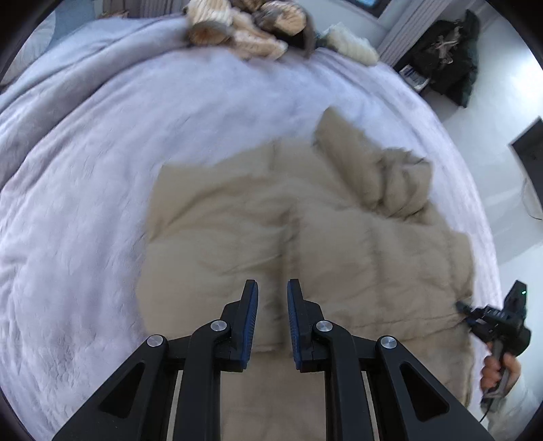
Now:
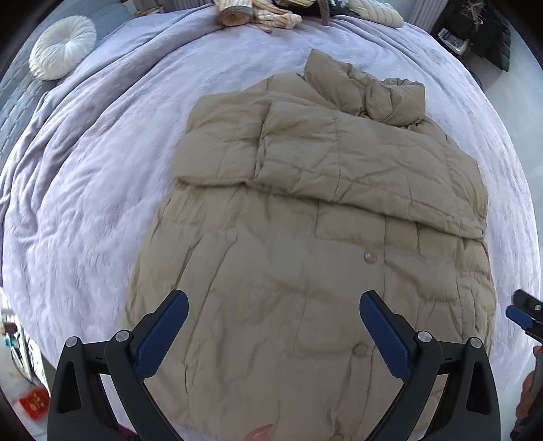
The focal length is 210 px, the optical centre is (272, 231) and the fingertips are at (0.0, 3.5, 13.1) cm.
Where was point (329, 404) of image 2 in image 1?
out of view
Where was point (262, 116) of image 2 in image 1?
[278, 223]
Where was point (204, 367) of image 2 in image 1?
out of view
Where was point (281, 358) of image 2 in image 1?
out of view
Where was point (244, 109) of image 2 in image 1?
[248, 210]
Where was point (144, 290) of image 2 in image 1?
out of view
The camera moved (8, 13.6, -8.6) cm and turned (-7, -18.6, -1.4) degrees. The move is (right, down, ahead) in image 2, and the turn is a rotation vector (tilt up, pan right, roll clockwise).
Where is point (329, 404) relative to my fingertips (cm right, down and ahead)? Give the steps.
In image 1: out of view, so can't triangulate
Depth by eye ≈ 15.2 cm
Right of the camera ≈ 5.7 cm
Down from the camera ≈ 17.4 cm
From the fingertips = (right, down, depth) − fingertips = (5.7, 17.4, 15.2) − (0.0, 3.5, 13.1) = (5.7, 13.9, 2.1) cm
Is that point where the fingertips would close? no
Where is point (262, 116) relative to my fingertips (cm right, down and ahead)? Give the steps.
In image 1: (278, 223)
Lens distortion: large, but it has little effect on this depth
With the camera's turn undone = (278, 223) rotated by (7, 18.6, 1.4) degrees = (351, 196)
Shift in x = 351 − 262 = 89 px
Pixels from centre = 351 − 272 = 79 px
Depth = (focal length × move right − pixels from centre × move ahead) / shift = (210 × 8 − 79 × (-8.6)) / 89 = (1680 − (-679.4)) / 89 = 2359.4 / 89 = 26.5 cm
Right of the camera ≈ -1.4 cm
Down from the camera ≈ -16.2 cm
From the fingertips = (right, down, depth) − fingertips = (-1.4, -16.2, 26.5) − (0.0, 3.5, 13.1) = (-1.4, -19.7, 13.4) cm
Is that point where the fingertips would close? no
